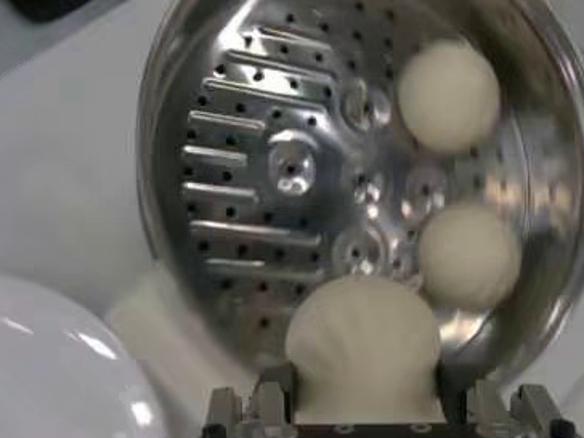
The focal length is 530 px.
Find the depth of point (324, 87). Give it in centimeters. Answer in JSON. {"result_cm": 37.3}
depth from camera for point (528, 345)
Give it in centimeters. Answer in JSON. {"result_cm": 32.6}
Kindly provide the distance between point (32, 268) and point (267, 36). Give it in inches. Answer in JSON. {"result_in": 10.6}
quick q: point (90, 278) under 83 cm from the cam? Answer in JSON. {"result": true}
